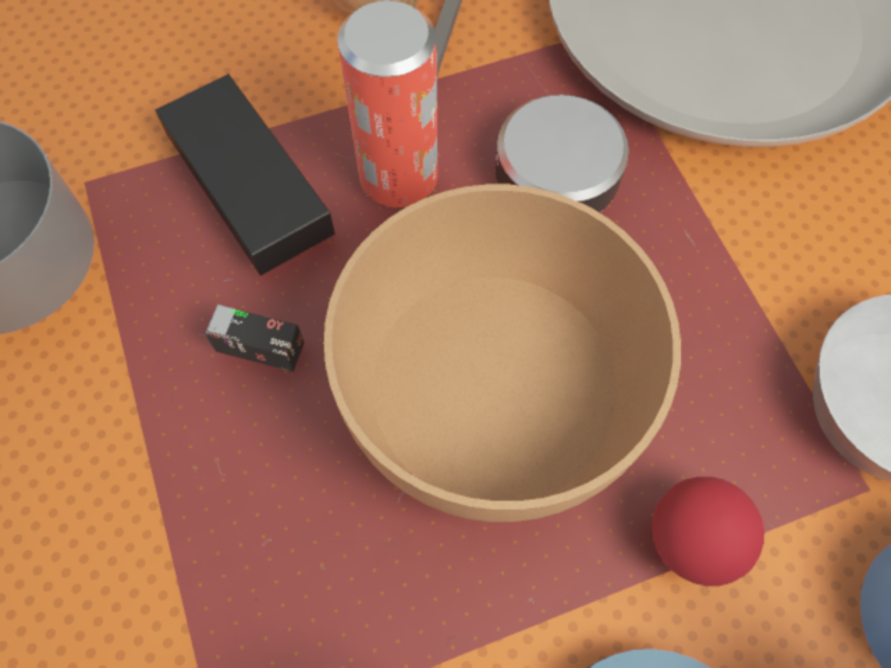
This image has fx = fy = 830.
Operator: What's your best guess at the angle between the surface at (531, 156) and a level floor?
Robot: 0°
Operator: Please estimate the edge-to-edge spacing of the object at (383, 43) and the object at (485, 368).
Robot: 2 inches
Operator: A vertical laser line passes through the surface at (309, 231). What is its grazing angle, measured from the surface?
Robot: 1°
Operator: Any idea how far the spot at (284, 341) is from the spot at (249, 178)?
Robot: 5 inches
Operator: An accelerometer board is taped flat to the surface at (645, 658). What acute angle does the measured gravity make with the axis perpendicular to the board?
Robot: 0°
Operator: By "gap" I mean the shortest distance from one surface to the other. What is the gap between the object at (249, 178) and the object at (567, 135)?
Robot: 4 inches
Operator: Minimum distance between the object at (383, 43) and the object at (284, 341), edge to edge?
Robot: 4 inches
